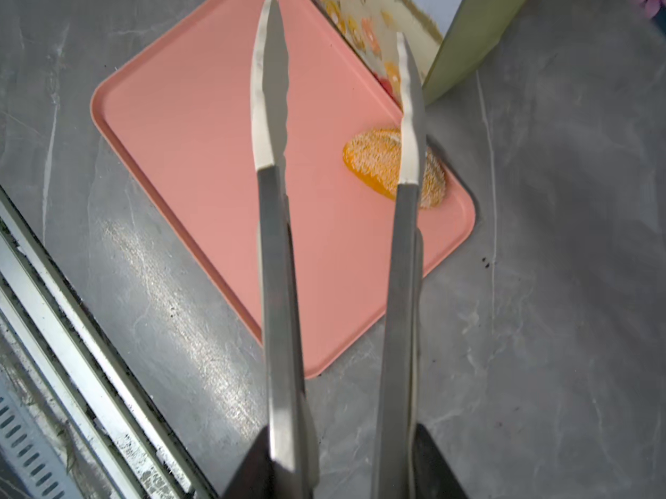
- Estimate the distance that separates the pink tray at x=193, y=151 and the spot at x=533, y=181. I need it in cm.
- ~38.9 centimeters
- how far away is the spot at x=18, y=347 from the paper bag at x=363, y=2
I need it in cm.
- The distance is about 48.1 centimeters.
- Calculate the distance from the spot at x=23, y=227 to the spot at x=42, y=478. I need it in cm.
- They're about 24.6 centimeters apart.
- Let me know the depth of the pink tray at x=193, y=151. I need it in cm.
- 40.6 centimeters from the camera.
- i need the depth for the paper bag at x=363, y=2
I need it in cm.
- Roughly 33.1 centimeters.
- Say which is more distant from the camera: the spot at x=533, y=181 or the spot at x=465, y=24.
- That's the spot at x=533, y=181.
